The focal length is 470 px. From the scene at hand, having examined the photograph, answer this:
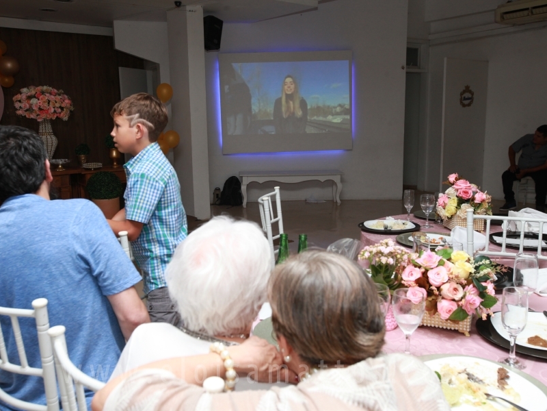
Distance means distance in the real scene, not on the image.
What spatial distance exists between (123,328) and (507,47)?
8.05 metres

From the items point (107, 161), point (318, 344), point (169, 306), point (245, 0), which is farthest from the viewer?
point (107, 161)

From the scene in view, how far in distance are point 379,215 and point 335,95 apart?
2.30 m

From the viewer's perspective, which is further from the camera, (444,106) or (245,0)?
(444,106)

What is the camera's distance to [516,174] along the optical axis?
23.0ft

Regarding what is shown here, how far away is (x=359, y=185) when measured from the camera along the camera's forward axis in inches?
321

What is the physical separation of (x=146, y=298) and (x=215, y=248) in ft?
3.75

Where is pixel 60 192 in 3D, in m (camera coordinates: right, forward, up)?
(-2.35, 5.17, 0.14)

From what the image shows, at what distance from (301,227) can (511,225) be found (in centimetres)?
369

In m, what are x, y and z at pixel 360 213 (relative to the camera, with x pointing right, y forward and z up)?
(1.28, 6.96, -0.12)

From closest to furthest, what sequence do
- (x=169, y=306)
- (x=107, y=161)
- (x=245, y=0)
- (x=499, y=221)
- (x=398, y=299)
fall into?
(x=398, y=299), (x=169, y=306), (x=499, y=221), (x=245, y=0), (x=107, y=161)

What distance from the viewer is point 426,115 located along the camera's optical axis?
8483 millimetres

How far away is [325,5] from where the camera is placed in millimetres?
7598

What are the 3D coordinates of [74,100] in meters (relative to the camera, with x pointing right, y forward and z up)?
(-2.80, 6.57, 1.47)

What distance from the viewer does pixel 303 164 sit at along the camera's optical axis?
316 inches

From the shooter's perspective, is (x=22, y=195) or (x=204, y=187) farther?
(x=204, y=187)

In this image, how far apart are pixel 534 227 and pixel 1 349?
7.76 ft

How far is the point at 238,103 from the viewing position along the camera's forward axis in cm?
764

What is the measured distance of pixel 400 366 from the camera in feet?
2.78

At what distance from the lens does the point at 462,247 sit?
183 centimetres

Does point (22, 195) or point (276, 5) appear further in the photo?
point (276, 5)

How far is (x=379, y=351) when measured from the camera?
883 millimetres

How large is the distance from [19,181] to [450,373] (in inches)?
49.4
